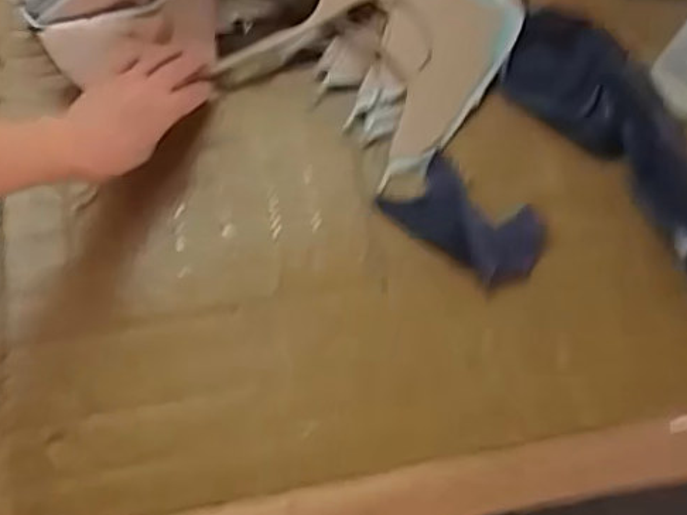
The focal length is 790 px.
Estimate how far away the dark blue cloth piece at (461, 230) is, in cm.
63.6
